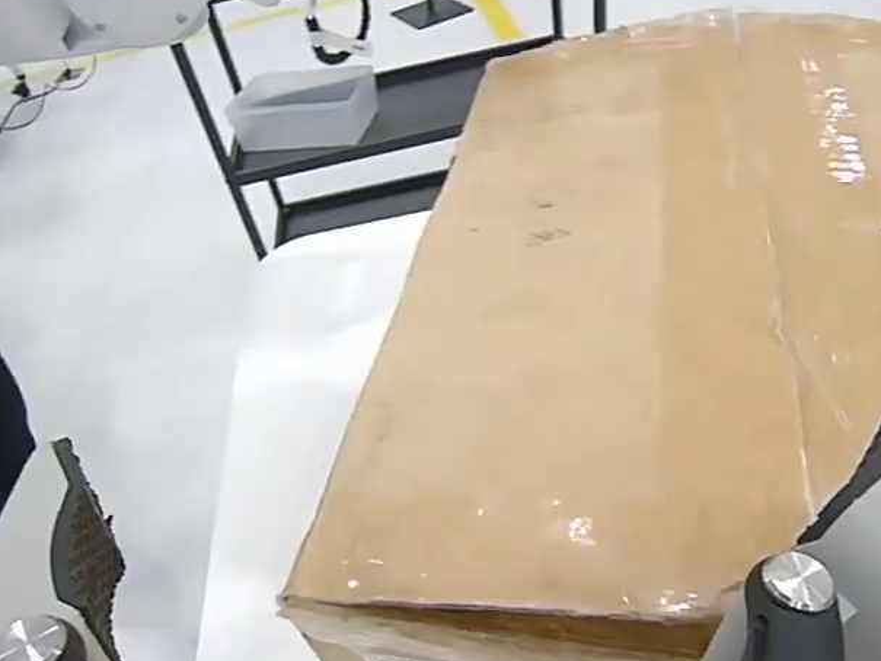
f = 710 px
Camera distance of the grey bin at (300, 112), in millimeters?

In this image, the depth of the grey bin at (300, 112) is roughly 1358 mm.

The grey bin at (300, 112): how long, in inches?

The object referred to as the grey bin at (300, 112) is roughly 11.4 in long.

